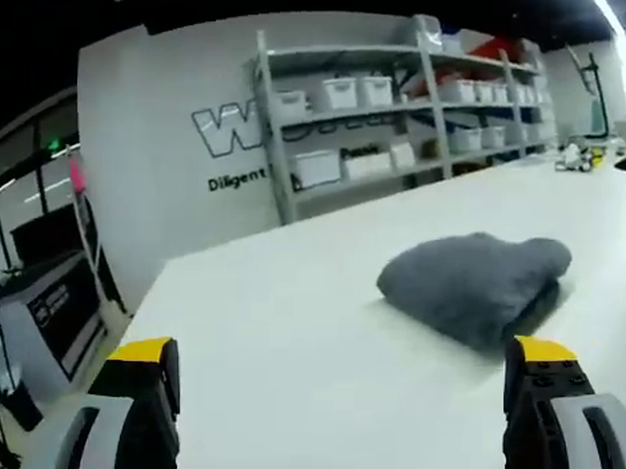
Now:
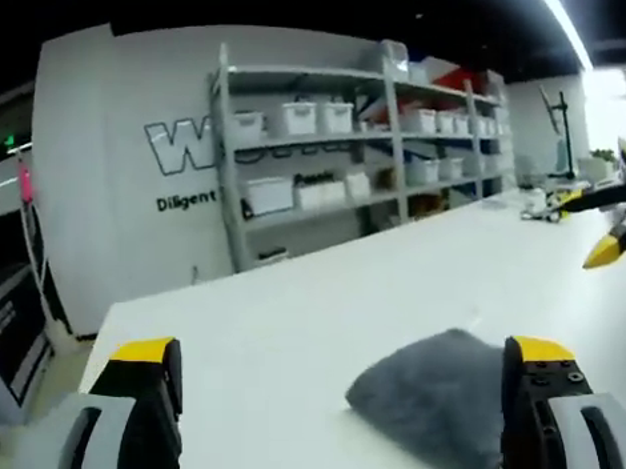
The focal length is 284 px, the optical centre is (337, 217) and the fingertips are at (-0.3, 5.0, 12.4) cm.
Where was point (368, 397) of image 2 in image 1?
[395, 281]
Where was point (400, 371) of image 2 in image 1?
[424, 259]
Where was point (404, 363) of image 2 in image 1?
[428, 253]
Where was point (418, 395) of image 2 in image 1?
[442, 282]
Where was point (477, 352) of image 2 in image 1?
[496, 244]
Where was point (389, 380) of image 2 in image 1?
[414, 266]
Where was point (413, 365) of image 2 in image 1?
[437, 257]
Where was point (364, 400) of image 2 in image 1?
[391, 284]
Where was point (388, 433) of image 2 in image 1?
[413, 314]
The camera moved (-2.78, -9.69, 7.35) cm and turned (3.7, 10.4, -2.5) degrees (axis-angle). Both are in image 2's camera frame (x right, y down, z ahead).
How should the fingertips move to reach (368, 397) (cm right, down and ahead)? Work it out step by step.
In image 1: (395, 281)
Lens distortion: too large to triangulate
Estimated depth ~ 26.4 cm
Right of the camera ~ 3.3 cm
Down from the camera ~ 19.7 cm
From the fingertips = (right, down, depth) - fingertips = (3.3, 19.7, 26.4) - (-0.3, 5.0, 12.4) = (3.6, 14.7, 14.0) cm
Between the fingers? no
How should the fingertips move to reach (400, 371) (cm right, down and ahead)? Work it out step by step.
In image 1: (424, 259)
Lens distortion: too large to triangulate
Estimated depth ~ 27.6 cm
Right of the camera ~ 6.9 cm
Down from the camera ~ 17.0 cm
From the fingertips = (right, down, depth) - fingertips = (6.9, 17.0, 27.6) - (-0.3, 5.0, 12.4) = (7.2, 12.0, 15.2) cm
Between the fingers? no
